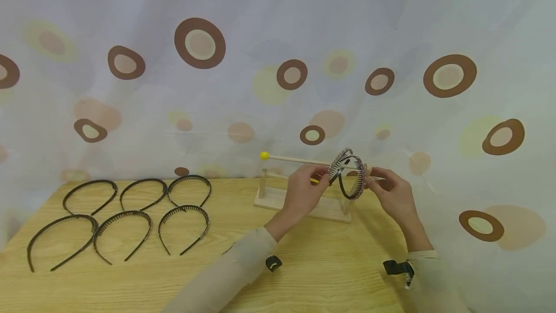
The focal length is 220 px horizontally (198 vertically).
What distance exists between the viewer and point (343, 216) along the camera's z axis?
0.60 metres

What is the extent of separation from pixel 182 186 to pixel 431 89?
733mm

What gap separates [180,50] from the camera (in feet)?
1.47

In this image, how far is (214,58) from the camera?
46.5 cm

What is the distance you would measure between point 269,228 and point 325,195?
30.0 cm

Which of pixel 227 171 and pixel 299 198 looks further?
pixel 227 171

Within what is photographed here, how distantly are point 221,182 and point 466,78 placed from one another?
683 mm

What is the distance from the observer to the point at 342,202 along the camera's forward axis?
64.0cm

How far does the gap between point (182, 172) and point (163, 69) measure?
341 millimetres

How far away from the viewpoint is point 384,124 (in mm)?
631

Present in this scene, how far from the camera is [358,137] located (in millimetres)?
656

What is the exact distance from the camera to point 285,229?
0.41m

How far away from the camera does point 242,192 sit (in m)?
0.67

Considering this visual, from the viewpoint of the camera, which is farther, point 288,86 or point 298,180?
point 288,86

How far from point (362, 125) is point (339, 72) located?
0.645ft

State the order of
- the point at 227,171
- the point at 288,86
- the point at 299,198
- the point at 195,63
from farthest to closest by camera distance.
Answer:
1. the point at 227,171
2. the point at 288,86
3. the point at 195,63
4. the point at 299,198

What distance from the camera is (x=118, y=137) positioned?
569 millimetres

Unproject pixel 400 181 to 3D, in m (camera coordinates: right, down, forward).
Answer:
(0.273, 0.058, 0.459)

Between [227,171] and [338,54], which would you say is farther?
[227,171]

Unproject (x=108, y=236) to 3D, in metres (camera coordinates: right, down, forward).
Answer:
(-0.390, 0.208, 0.511)

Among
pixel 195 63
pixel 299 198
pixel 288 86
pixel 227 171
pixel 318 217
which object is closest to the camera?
pixel 299 198

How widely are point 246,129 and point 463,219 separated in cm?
55.8

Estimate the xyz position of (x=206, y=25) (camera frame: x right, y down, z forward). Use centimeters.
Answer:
(-13.2, -29.0, 42.8)
